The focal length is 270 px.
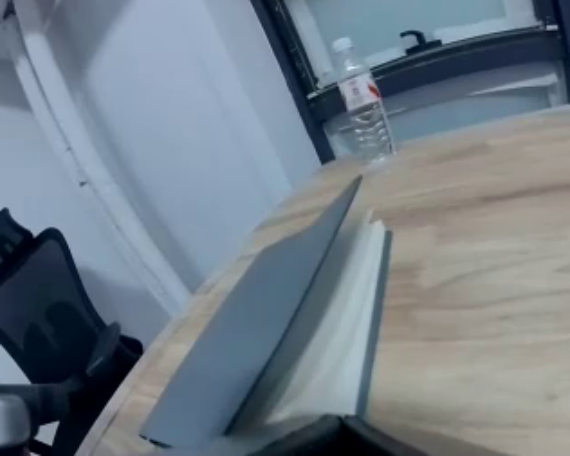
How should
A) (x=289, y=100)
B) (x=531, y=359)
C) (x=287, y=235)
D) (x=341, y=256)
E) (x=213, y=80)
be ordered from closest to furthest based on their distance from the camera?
1. (x=531, y=359)
2. (x=341, y=256)
3. (x=287, y=235)
4. (x=213, y=80)
5. (x=289, y=100)

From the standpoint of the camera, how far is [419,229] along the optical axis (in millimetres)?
224

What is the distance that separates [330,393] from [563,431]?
11.0 centimetres

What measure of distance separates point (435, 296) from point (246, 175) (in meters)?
0.882

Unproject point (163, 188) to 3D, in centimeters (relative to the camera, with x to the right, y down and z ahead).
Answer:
(-53.7, -18.4, 121.5)

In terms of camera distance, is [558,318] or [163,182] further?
[163,182]

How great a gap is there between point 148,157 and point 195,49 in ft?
1.696

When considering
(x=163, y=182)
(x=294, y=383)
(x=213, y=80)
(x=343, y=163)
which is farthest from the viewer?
(x=163, y=182)

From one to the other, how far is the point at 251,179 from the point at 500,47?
0.906 meters

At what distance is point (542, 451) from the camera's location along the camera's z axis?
4.9 cm

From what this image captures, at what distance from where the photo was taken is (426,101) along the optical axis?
850mm

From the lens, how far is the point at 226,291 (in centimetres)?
30.5

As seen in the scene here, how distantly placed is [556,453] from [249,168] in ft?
3.176

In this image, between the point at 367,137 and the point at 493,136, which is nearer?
the point at 493,136

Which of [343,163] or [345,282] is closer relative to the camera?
[345,282]

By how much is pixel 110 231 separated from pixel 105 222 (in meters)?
0.046

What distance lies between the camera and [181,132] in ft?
3.303

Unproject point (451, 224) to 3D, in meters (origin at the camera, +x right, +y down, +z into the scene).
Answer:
(0.141, -0.008, 0.207)

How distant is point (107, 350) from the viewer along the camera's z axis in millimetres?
655

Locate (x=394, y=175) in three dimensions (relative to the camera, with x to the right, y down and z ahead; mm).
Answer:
(159, -83, 390)

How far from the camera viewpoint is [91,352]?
2.955ft

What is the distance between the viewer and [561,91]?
583 millimetres

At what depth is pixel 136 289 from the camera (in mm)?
1539
